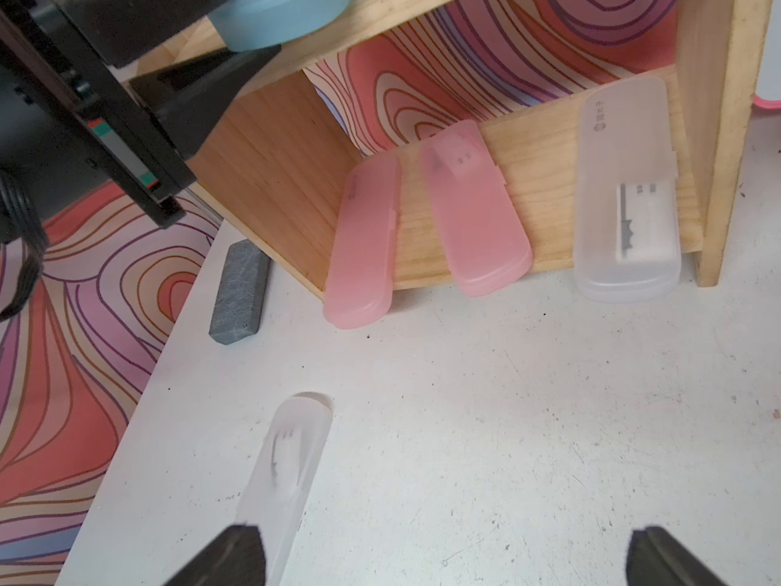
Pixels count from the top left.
### Suppose a robot must pull the grey felt eraser block near (238, 307), not push it, so it ends up further off-centre in the image. Which side of the grey felt eraser block near (238, 307) should the gripper hold, left or right?
left

### To spot the grey felt eraser block near (238, 307) near the end of an edge-to-edge sweep of the photo, should the sweep begin at the right or left edge?
right

